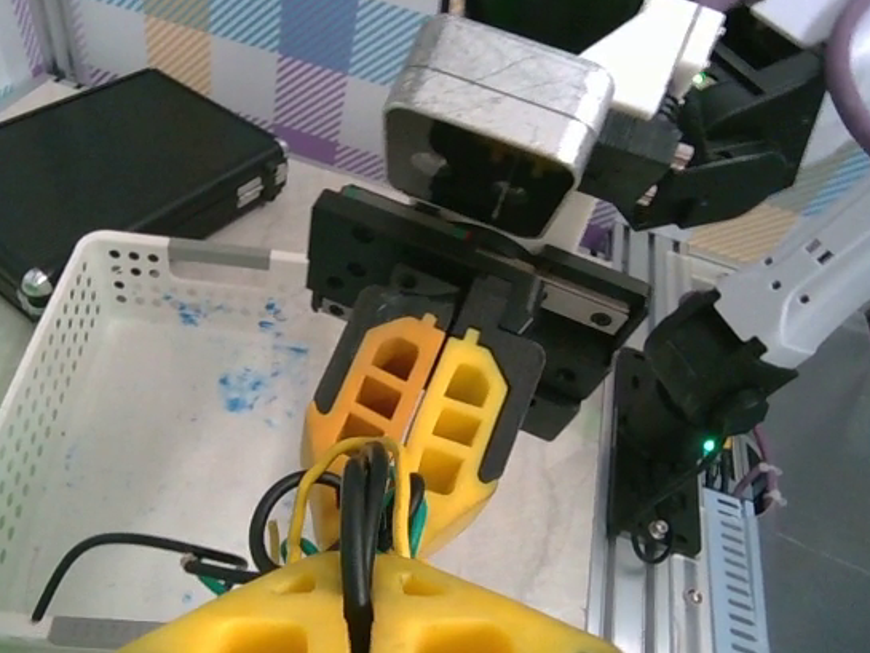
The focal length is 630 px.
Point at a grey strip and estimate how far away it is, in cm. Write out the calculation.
Position in the image: (184, 249)
Opposite edges: (168, 249), (269, 259)
Size in the image = √((269 - 168)² + (259 - 249)²) = 101 px
Physical size ≈ 7.9 cm
Distance from the camera = focal length × physical size / size in the image = 630 × 7.9 / 101 = 49.3 cm
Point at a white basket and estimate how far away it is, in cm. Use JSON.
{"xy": [149, 417], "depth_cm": 47.8}
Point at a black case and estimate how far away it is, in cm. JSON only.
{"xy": [138, 154], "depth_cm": 58.4}
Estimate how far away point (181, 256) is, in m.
0.49
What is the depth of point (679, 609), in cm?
44.5
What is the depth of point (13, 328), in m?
0.52
